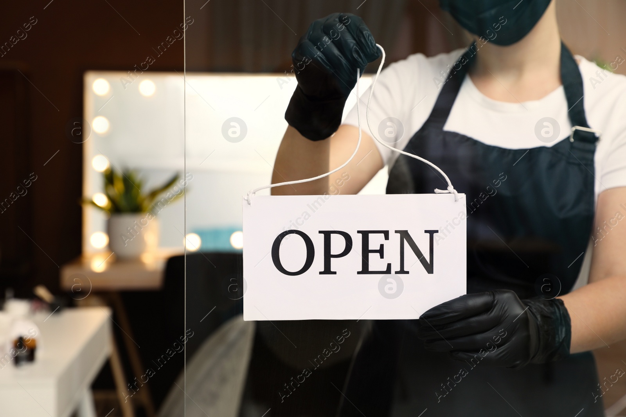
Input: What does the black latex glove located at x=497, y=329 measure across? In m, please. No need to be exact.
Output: 0.1 metres.
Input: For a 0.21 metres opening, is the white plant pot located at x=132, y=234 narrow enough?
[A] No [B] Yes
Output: [B] Yes
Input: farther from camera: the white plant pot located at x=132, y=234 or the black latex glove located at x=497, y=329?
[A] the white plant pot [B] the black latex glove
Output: [A] the white plant pot
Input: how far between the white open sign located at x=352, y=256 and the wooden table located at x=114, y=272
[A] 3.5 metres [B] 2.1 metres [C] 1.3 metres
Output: [C] 1.3 metres
